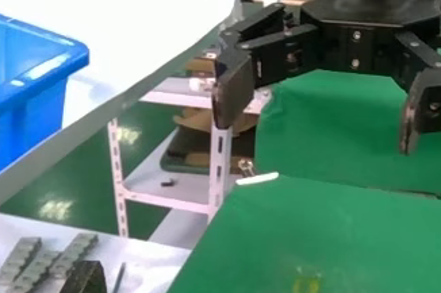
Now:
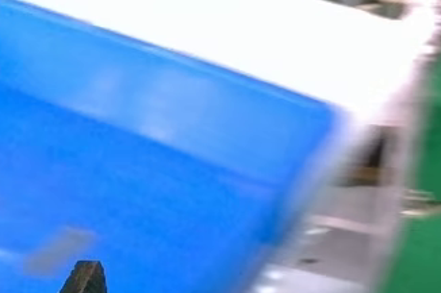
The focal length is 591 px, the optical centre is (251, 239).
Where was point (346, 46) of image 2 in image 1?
[153, 15]
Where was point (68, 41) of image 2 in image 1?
out of view
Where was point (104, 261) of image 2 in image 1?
out of view
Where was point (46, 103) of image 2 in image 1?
out of view
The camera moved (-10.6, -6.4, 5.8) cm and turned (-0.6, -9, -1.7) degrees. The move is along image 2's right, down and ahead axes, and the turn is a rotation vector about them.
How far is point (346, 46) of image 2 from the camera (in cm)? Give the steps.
Same point in image 1: (153, 15)
Lens distortion: small
Without the rotation = (153, 15) rotated by (0.6, 9, 1.7) degrees = (253, 9)
Parallax in x = 253 - 346 = -93 px
Pixels from centre = 253 - 251 = 2 px
Depth = (focal length * move right - pixels from centre * move ahead) / parallax = (591 * (-10.6) - 2 * 5.8) / (-93) = (-6264.6 - 11.6) / (-93) = -6276.2 / (-93) = 67.5 cm
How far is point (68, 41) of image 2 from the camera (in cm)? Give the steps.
Same point in image 1: out of view, so can't triangulate
Depth by eye: about 43.0 cm
